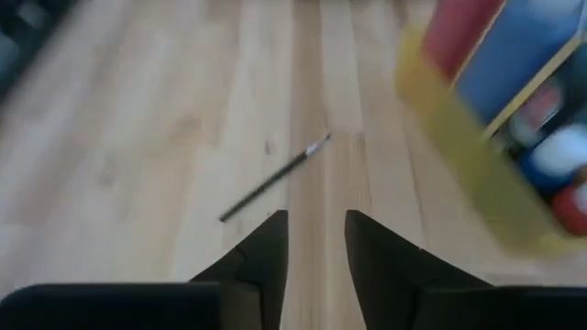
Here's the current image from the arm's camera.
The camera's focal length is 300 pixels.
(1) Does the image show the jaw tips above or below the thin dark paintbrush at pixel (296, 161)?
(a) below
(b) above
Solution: (a)
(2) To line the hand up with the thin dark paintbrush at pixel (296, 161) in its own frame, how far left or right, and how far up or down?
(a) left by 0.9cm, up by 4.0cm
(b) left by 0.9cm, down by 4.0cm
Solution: (b)
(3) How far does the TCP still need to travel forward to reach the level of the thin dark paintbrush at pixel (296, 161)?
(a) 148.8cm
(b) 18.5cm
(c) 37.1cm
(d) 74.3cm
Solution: (b)
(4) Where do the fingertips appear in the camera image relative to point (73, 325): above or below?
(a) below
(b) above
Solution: (b)
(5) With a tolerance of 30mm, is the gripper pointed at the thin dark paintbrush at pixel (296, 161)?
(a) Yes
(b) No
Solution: (b)
